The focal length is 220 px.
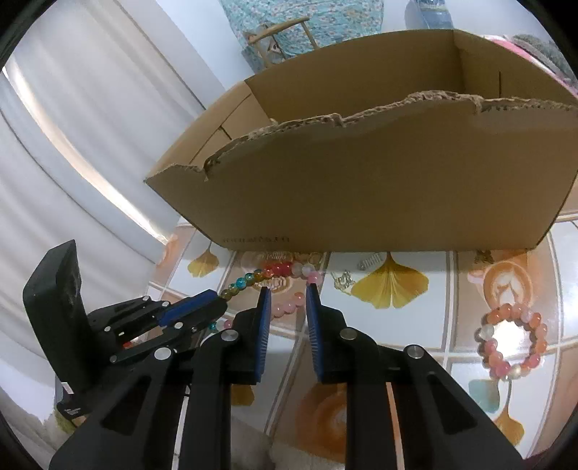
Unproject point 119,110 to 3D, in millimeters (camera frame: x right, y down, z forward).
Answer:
(-999, -764, 875)

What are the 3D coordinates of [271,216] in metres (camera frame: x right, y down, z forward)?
(-0.010, -0.015, 0.147)

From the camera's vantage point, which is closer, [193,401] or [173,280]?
[193,401]

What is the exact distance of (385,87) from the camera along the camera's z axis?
230mm

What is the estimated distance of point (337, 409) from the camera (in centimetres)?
10.8

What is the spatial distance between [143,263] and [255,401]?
4.238 ft

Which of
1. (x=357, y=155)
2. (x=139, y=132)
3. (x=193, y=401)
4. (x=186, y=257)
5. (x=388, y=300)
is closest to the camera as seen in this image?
(x=193, y=401)

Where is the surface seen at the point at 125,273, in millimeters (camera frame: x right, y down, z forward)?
(-924, 200, 1016)

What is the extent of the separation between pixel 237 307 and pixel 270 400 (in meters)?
0.090

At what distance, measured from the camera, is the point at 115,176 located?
0.933 m

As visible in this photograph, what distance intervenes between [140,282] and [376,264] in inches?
53.61

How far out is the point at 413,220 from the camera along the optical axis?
11.8 centimetres

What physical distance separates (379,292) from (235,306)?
0.125m

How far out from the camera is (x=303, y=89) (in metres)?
0.275

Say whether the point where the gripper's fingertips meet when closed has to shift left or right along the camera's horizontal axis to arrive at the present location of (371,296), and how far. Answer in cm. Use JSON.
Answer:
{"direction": "right", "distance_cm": 5.8}

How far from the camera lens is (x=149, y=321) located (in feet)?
0.547

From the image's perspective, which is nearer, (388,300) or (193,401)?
(193,401)

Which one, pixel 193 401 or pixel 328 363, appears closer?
pixel 193 401

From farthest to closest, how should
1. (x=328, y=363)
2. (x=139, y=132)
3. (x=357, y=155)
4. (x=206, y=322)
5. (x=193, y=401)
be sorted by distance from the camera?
(x=139, y=132), (x=206, y=322), (x=357, y=155), (x=328, y=363), (x=193, y=401)

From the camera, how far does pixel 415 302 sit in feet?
0.411

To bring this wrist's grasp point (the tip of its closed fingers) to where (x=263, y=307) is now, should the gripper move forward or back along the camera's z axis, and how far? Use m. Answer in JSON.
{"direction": "back", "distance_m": 0.025}

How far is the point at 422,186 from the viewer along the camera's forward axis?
96 mm

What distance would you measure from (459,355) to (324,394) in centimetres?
9.1

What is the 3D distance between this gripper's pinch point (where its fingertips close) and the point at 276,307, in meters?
0.049

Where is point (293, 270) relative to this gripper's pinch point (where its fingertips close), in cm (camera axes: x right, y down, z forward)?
(0.5, -1.0, 5.5)

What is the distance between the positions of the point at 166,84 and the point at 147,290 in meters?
1.573

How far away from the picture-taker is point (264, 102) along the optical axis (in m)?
0.310
